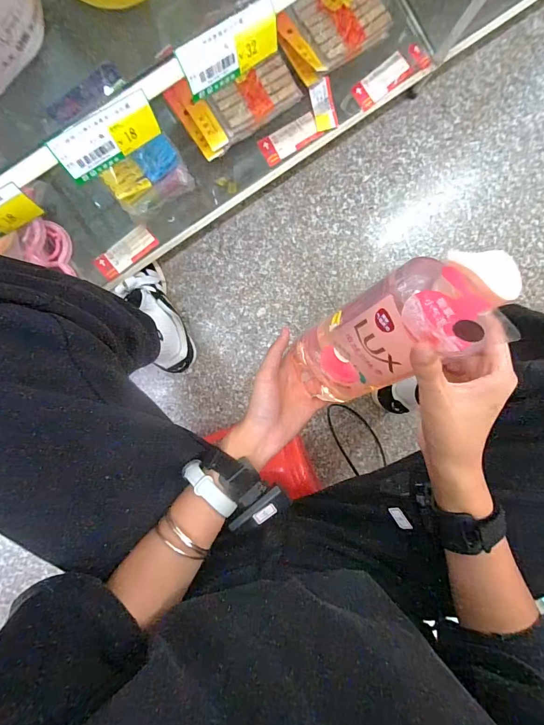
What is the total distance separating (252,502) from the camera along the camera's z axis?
0.387 metres

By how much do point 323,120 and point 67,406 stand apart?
1.868ft

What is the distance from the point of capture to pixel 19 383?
0.984 feet

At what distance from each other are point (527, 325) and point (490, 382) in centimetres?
25.8

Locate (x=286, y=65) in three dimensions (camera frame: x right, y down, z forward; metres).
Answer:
(0.022, -0.445, 0.546)

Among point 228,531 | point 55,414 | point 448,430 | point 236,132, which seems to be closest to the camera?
point 448,430

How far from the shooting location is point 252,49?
0.905ft

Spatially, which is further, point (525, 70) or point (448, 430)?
point (525, 70)

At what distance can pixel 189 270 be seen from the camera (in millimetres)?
695

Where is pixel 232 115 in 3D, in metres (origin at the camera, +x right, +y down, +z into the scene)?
(-0.059, -0.366, 0.540)

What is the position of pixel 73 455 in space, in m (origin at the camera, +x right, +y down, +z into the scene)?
(-0.181, 0.085, 0.333)

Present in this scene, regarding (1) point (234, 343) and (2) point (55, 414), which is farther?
(1) point (234, 343)

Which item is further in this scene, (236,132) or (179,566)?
(236,132)

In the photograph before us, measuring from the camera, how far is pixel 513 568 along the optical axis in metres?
0.312

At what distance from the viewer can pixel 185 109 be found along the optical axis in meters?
0.547

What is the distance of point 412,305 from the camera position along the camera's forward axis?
0.798 feet

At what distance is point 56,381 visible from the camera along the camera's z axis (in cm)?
32.5

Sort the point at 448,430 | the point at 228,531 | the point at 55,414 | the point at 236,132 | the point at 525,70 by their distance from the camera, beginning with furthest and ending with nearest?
the point at 525,70 > the point at 236,132 > the point at 228,531 > the point at 55,414 > the point at 448,430

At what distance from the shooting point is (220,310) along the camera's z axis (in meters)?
0.710

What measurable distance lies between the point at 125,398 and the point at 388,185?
62.8cm

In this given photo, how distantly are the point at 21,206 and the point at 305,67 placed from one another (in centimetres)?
50.2

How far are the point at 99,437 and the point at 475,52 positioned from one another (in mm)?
907

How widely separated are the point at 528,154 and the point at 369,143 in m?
0.315
